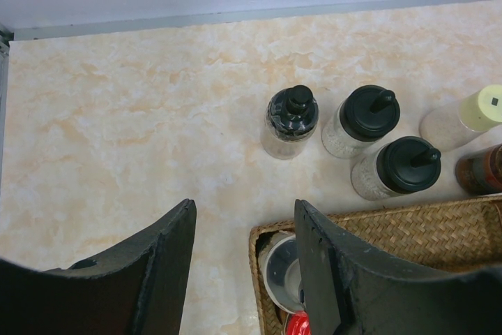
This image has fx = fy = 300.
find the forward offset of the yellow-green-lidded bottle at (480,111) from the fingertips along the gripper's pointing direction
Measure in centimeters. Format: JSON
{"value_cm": 19}
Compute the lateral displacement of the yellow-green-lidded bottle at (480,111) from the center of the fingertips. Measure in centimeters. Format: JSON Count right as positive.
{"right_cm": 27}
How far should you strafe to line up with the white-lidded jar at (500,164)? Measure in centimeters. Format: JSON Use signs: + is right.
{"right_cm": 31}
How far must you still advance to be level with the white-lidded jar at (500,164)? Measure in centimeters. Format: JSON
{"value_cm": 15}
